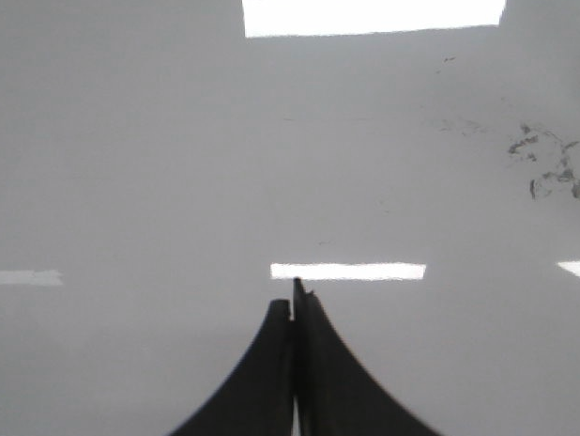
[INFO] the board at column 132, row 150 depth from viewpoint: 364 millimetres.
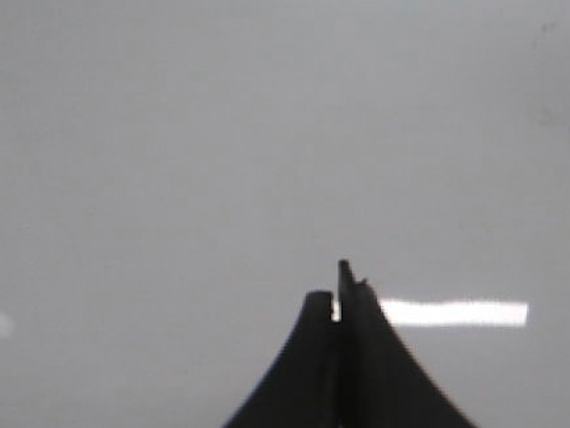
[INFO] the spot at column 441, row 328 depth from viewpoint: 344 millimetres.
